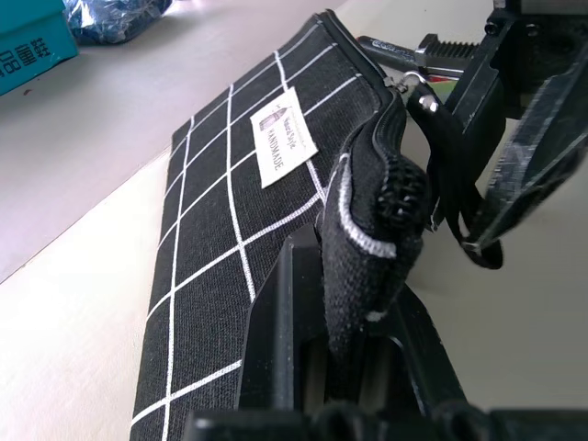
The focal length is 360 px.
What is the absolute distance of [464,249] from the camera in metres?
0.10

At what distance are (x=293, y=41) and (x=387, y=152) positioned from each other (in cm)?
14.7

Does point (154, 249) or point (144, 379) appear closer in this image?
point (144, 379)

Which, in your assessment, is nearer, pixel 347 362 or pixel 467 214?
pixel 347 362

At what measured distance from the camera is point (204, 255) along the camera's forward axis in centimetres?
13.9

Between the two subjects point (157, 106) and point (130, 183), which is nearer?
point (130, 183)

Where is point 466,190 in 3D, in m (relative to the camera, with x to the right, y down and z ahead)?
(0.051, -0.010, 0.108)

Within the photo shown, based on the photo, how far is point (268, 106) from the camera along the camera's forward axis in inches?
6.60

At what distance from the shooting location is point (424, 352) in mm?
58

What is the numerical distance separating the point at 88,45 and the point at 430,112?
43.1 centimetres

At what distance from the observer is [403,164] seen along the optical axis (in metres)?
0.06

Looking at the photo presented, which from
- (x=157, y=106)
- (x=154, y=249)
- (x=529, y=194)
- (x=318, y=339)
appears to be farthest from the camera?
(x=157, y=106)

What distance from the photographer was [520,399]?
4.45 inches

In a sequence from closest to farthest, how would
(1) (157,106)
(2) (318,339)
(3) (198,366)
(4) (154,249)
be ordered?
1. (2) (318,339)
2. (3) (198,366)
3. (4) (154,249)
4. (1) (157,106)

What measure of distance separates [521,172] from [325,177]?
55 mm

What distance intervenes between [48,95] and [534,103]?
0.36 meters

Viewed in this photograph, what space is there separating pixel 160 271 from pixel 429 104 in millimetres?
122

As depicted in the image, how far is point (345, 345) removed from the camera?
0.06m

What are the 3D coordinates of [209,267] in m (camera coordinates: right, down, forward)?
(-0.031, 0.016, 0.133)

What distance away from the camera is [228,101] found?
0.20 meters

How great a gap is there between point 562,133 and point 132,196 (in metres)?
0.19

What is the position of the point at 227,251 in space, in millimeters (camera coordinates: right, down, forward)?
(-24, 10, 132)

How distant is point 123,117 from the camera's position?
0.888ft
